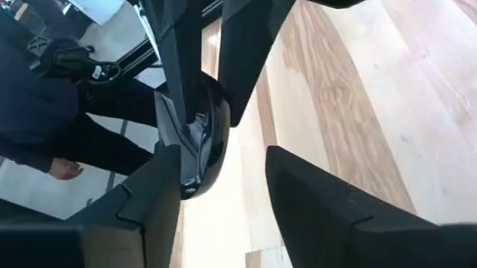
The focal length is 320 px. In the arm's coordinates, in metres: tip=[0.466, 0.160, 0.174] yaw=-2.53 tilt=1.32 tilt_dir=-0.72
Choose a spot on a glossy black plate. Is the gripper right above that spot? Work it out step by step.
Glossy black plate: pixel (203, 146)
Going straight down, the gripper lands: below the picture
Gap right in the picture ≈ -0.008 m
Gap up in the picture ≈ 0.011 m
Picture right, in the arm's axes = (cos(yaw), sin(yaw)) = (cos(-2.53), sin(-2.53)) = (-0.819, -0.574)
Picture up, in the arm's axes = (-sin(yaw), cos(yaw)) = (0.574, -0.819)
Move = gap right × picture right + gap up × picture up = -0.008 × (-0.819, -0.574) + 0.011 × (0.574, -0.819) = (0.013, -0.004) m
New position = tip + move = (0.466, 0.160) + (0.013, -0.004) = (0.479, 0.156) m
Length of the move = √(0.013² + (-0.004)²) = 0.014 m
Lined up (within 0.02 m)? 0.014 < 0.02, so yes
